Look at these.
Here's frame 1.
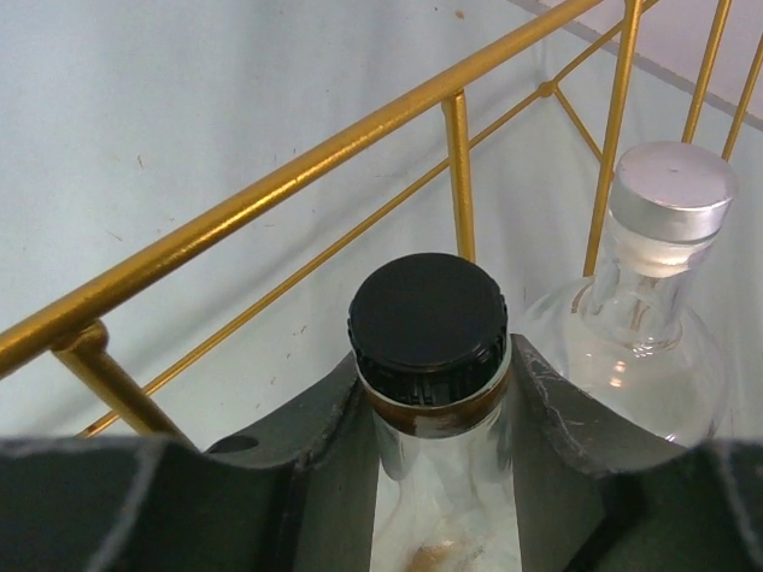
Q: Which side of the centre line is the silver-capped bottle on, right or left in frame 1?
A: right
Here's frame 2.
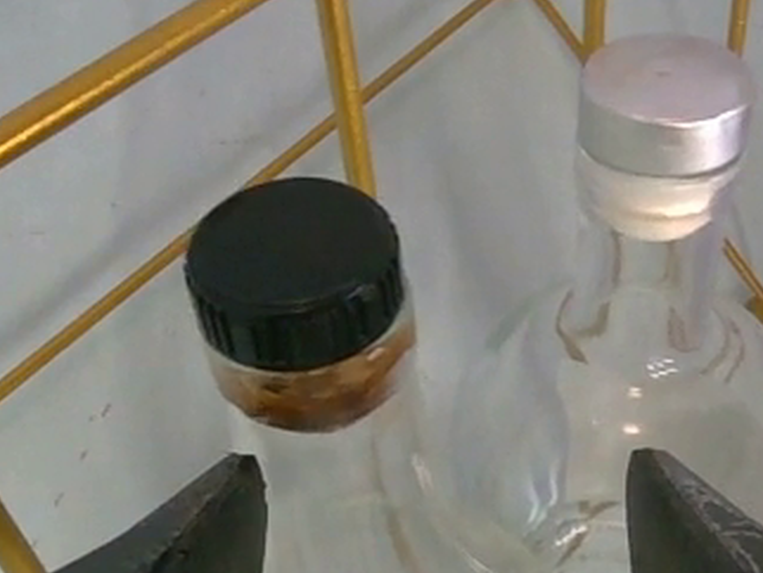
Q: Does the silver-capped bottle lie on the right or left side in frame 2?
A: right
